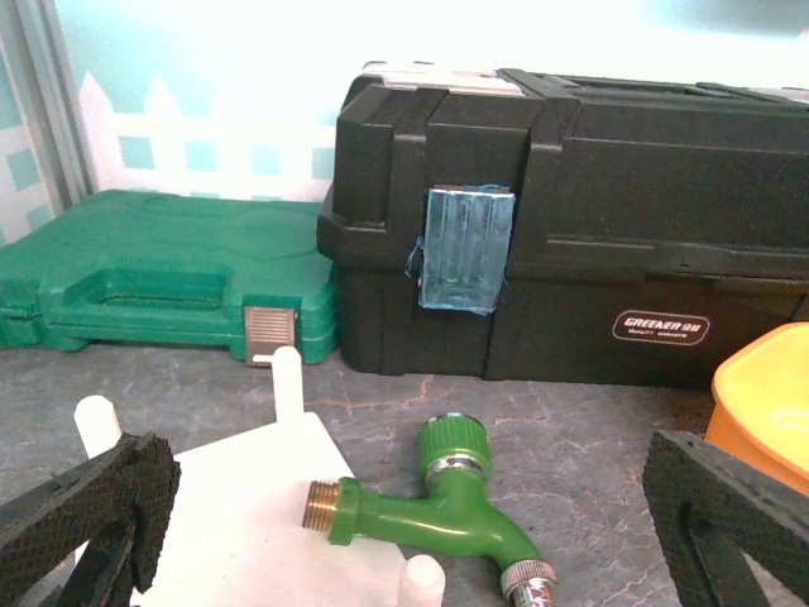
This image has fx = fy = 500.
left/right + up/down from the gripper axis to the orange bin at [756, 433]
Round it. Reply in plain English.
Aligning the claw with the orange bin at [756, 433] in the gripper's own frame takes 15 cm to the right and 7 cm down.
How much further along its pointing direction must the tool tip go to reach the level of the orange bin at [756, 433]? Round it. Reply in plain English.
The fingertips would draw level with the orange bin after a forward move of 10 cm.
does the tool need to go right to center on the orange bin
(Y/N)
Y
